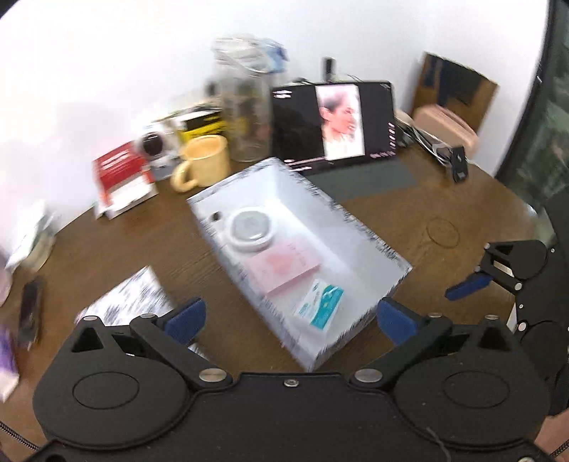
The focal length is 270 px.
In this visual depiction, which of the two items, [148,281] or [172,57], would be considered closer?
[148,281]

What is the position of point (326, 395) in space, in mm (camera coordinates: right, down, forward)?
(8, 37, 53)

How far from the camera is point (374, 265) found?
1.115 ft

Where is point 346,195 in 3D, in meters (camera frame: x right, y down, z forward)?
(0.107, -0.077, 0.510)

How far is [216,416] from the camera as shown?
4.6cm

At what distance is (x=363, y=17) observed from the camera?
668 mm

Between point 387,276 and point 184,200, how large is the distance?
0.410 meters

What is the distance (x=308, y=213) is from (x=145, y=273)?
0.887 ft

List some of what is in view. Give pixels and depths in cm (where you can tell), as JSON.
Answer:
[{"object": "cream mug", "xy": [203, 164], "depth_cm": 48.9}, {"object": "clear jar", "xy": [245, 114]}]

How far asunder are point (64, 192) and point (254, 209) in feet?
1.557

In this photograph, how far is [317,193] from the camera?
368 mm

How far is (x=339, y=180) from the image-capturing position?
540 mm

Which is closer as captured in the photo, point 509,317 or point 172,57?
point 509,317

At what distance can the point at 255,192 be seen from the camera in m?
0.450

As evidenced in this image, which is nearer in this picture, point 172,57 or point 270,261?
point 270,261

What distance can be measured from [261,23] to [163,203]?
20.20 inches

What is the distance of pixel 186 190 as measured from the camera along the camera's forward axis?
0.531 m

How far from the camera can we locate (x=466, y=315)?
33.7cm
